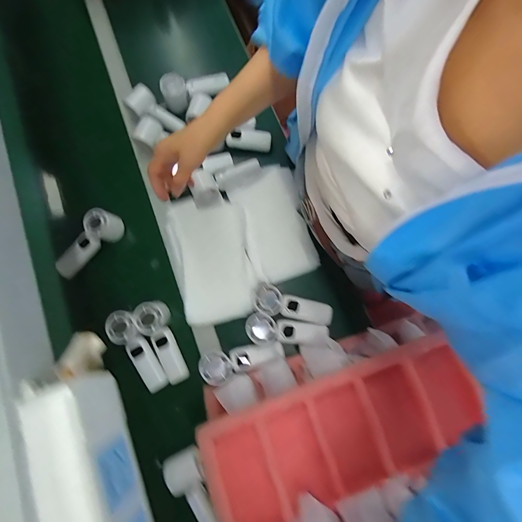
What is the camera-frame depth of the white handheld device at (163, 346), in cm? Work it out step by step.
Edges: (144, 302), (184, 380)
Actual size parallel to the image plane ≈ 16.5 cm
Size in the image = √((184 - 144)² + (380 - 302)²) = 88 px
Focal length ≈ 300 px
Distance = focal length × actual size / size in the image = 300 × 16.5 / 88 = 56.2 cm
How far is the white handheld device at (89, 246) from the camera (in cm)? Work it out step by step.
Edges: (55, 267), (119, 216)
Actual size parallel to the image plane ≈ 16.4 cm
Size in the image = √((119 - 55)² + (267 - 216)²) = 82 px
Distance = focal length × actual size / size in the image = 300 × 16.4 / 82 = 60.0 cm
